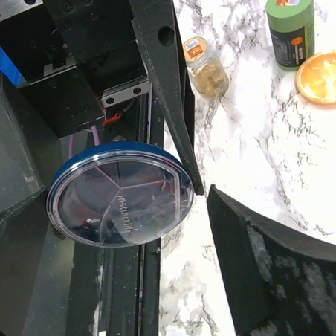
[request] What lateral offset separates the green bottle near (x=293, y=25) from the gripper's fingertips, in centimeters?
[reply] Right 18.5 cm.
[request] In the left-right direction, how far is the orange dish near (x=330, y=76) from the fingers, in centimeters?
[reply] Right 25.2 cm.
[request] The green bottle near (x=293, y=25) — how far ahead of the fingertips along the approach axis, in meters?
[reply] 0.250 m.
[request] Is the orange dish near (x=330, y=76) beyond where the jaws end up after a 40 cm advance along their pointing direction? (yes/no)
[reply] No.
